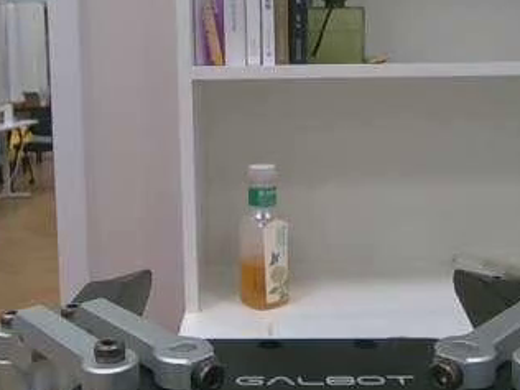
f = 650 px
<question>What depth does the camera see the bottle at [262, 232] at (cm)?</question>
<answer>I'd say 89.8 cm.</answer>
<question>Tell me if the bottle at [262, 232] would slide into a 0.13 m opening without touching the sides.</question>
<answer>Yep</answer>
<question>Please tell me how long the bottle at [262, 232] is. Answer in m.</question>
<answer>It's about 0.200 m long.</answer>
